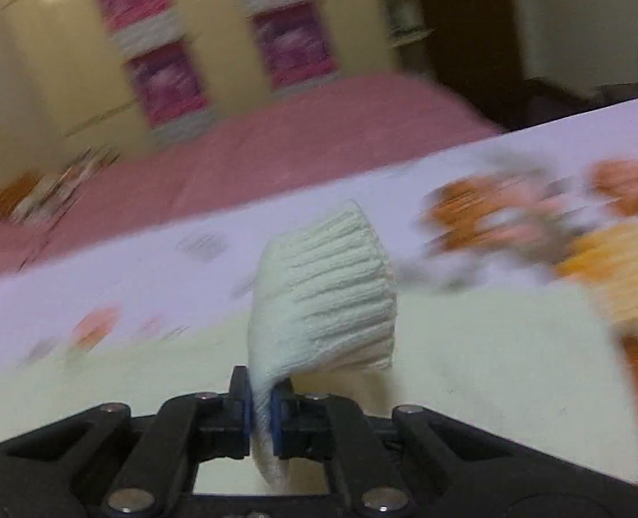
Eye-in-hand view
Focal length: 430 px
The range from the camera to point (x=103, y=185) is 181cm.
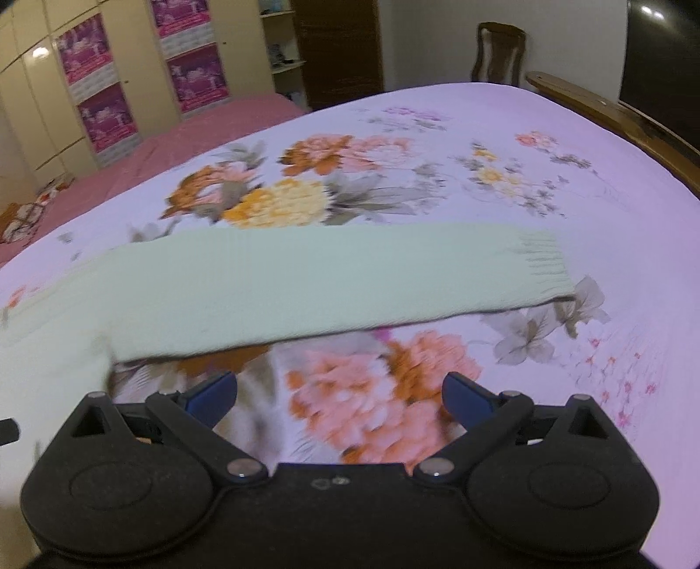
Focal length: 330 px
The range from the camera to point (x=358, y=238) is 27cm.
